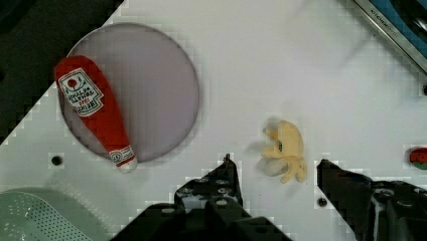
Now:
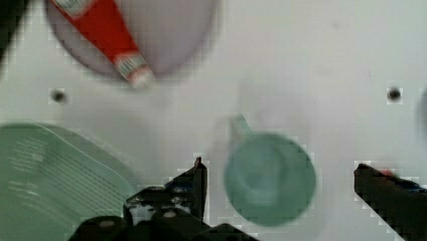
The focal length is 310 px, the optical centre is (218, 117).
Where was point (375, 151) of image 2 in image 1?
[340, 51]
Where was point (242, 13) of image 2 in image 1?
out of view
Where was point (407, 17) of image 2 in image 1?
out of view
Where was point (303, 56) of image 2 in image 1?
out of view
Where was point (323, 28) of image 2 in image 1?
out of view
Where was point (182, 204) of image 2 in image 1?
on the gripper
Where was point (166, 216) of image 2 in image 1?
on the gripper
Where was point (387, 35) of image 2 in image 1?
out of view
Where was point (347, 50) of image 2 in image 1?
out of view
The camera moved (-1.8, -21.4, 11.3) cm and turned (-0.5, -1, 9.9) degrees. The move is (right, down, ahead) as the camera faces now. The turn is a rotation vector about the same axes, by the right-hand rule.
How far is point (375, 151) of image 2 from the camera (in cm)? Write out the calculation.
Same point in image 1: (340, 51)
Lens distortion: small
With the camera's turn undone = (340, 51) rotated by (0.5, 1, -9.9) degrees = (333, 27)
Disparity in y = 27 - 151 = -124 px
Pixels from centre = 27 - 117 = -90 px
Depth = (focal length · move down - pixels from centre · move ahead) / disparity = (310 · (-21.4) - (-90) · 11.3) / (-124) = (-6634 - (-1017)) / (-124) = -5617 / (-124) = 45.3 cm
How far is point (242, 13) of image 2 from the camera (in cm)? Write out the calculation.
Same point in image 1: out of view, so can't triangulate
Estimated depth ≈ 46.1 cm
